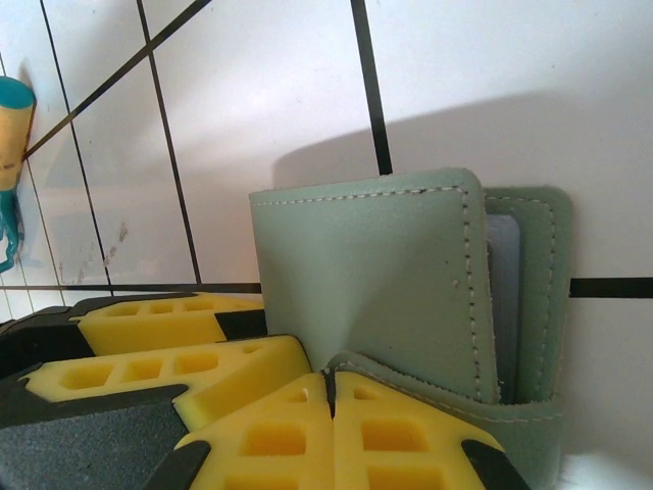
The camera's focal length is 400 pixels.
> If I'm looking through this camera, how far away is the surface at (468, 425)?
6.7 centimetres
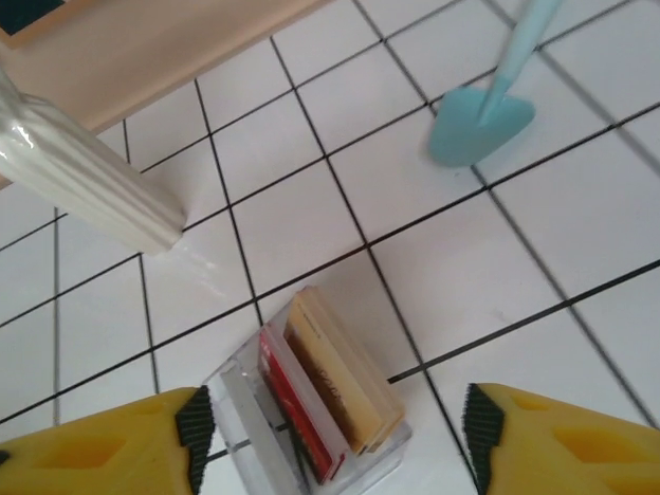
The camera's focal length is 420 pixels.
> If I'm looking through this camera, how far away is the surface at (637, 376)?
23.6 centimetres
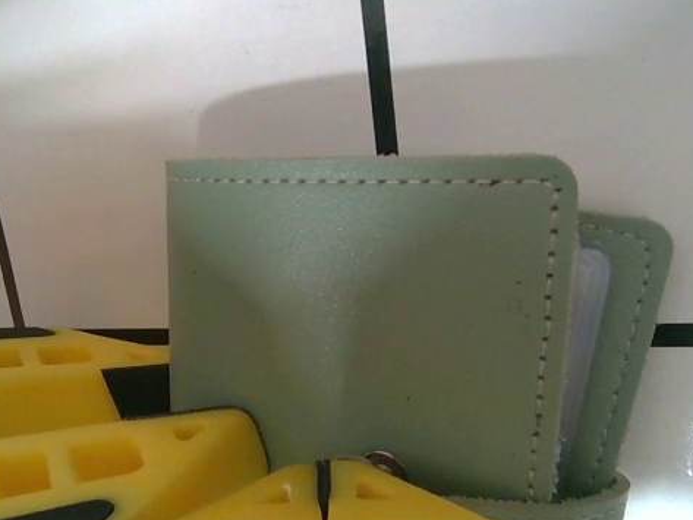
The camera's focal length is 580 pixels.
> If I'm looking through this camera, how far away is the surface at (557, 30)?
9.1 centimetres
